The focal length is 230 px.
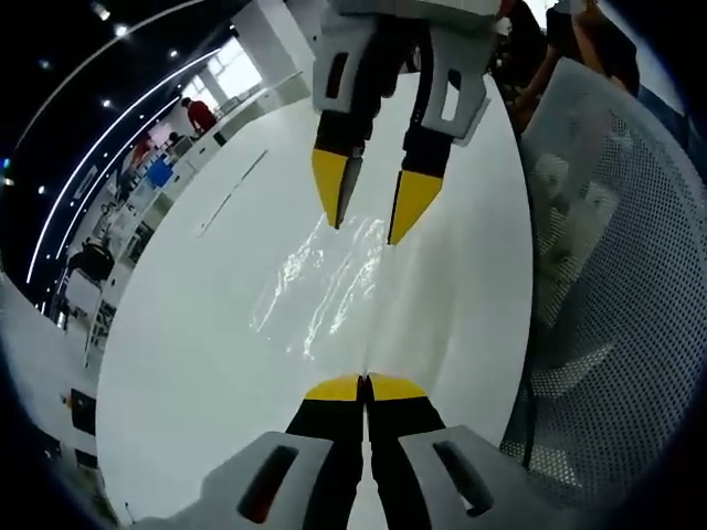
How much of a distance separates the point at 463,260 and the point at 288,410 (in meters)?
0.218

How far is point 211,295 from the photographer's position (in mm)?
314

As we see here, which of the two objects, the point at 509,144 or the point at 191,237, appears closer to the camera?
the point at 509,144

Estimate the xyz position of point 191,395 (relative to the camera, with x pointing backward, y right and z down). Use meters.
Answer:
(-0.227, -0.235, 0.183)

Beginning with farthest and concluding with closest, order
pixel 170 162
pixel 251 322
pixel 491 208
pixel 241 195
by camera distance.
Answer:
pixel 170 162, pixel 241 195, pixel 251 322, pixel 491 208

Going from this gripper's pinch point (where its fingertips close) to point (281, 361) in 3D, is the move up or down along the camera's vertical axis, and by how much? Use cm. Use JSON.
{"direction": "down", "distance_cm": 4.7}

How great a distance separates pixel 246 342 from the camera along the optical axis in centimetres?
24.2

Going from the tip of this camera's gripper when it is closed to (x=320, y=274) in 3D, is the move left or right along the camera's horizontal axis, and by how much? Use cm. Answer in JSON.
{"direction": "left", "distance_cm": 3.9}

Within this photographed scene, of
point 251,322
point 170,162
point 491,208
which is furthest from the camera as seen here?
point 170,162

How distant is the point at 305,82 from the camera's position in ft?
9.691

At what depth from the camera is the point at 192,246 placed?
0.436 m

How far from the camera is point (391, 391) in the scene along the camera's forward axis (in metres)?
0.089

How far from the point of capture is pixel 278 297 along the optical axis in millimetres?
259

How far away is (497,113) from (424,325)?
0.422 meters

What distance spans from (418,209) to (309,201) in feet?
0.809

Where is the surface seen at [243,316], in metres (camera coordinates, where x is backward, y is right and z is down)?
(-0.265, -0.145, 0.063)

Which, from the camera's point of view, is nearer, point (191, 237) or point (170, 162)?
point (191, 237)

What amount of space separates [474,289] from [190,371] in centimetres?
37.8

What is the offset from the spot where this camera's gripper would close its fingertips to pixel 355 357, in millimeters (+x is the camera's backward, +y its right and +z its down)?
(-69, -1, 29)

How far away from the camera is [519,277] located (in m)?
0.173

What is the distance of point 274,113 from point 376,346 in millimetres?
1153

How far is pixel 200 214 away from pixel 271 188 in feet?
0.937

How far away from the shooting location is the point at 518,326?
0.154 metres

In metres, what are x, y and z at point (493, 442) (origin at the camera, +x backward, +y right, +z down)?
(-0.114, 0.100, 0.131)

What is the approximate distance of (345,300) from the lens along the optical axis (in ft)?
0.744

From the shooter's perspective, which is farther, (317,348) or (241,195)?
(241,195)

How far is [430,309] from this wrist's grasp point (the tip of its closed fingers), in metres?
0.094
